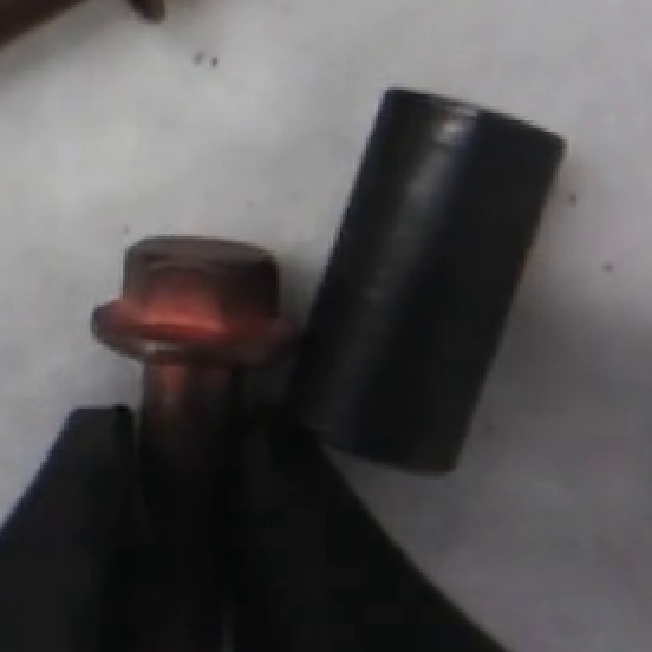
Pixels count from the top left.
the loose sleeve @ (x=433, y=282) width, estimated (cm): 1.7
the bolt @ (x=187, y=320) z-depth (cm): 10.2
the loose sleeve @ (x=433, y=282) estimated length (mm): 33
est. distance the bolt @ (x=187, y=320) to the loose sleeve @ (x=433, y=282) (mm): 22
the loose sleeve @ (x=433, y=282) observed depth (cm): 10.3
